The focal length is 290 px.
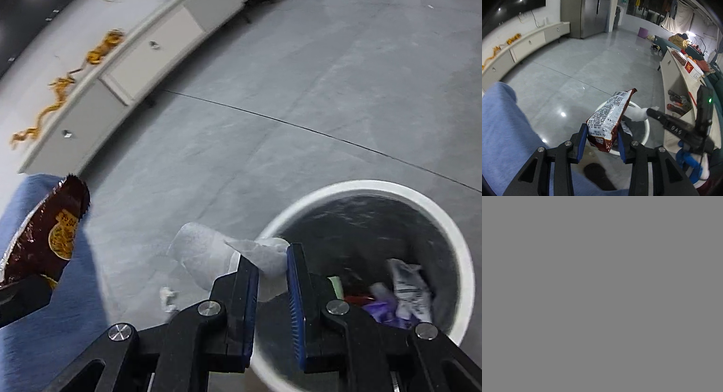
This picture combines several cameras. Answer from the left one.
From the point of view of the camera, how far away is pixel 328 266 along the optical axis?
0.413 meters

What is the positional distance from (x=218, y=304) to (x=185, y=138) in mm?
1105

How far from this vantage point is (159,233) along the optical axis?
2.936 ft

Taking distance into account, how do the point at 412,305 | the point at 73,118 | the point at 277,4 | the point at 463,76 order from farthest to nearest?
the point at 277,4 → the point at 73,118 → the point at 463,76 → the point at 412,305

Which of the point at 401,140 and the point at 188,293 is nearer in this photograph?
the point at 401,140

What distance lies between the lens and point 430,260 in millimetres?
277

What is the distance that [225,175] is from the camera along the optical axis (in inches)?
34.30

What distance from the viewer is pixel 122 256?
944 millimetres

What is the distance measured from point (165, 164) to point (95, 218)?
45.4 centimetres

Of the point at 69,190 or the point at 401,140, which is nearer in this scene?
the point at 69,190

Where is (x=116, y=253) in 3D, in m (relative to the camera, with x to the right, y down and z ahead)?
(-0.457, 0.212, 0.975)

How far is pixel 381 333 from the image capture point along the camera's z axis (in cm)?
6.9

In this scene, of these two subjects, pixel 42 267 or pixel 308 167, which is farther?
pixel 308 167

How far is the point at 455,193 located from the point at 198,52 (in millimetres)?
1666

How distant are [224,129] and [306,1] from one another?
1014mm

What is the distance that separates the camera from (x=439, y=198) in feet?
1.582

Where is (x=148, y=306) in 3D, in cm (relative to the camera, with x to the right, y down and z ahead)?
(-26.7, 31.4, 75.6)

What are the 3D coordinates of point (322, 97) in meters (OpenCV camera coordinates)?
(0.249, -0.303, 0.831)

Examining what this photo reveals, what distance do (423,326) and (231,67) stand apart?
1.391 m

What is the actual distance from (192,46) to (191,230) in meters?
1.551

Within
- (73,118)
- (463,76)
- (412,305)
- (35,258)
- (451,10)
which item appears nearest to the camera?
(35,258)

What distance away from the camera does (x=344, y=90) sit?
79.7cm

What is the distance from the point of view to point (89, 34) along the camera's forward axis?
1313mm
